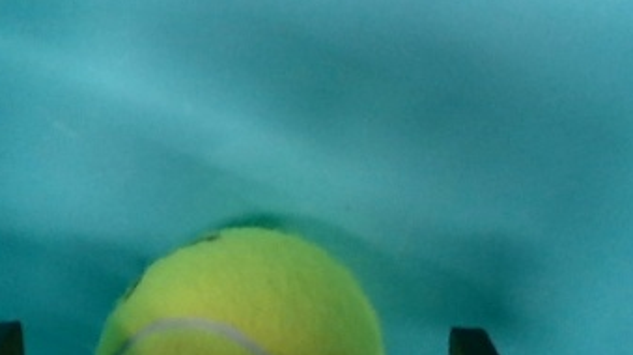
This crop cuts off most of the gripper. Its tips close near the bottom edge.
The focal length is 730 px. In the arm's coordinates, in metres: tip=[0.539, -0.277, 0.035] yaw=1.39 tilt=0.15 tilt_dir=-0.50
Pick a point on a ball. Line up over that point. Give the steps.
Ball: pixel (241, 354)
Spot straight below the gripper: (242, 344)
Offset right in the picture ≈ 0.001 m
Offset up in the picture ≈ 0.004 m
Picture right, in the arm's axes = (cos(yaw), sin(yaw)) = (cos(1.39), sin(1.39)) = (0.180, 0.984)
Picture up, in the arm's axes = (-sin(yaw), cos(yaw)) = (-0.984, 0.180)
Move = offset right × picture right + offset up × picture up = 0.001 × (0.180, 0.984) + 0.004 × (-0.984, 0.180) = (-0.004, 0.002) m
Goal = tip + move = (0.539, -0.277) + (-0.004, 0.002) = (0.535, -0.275) m
Distance to move = √((-0.004)² + 0.002²) = 0.004 m
Lined up before moving (within 0.02 m)? 0.004 < 0.02, so yes
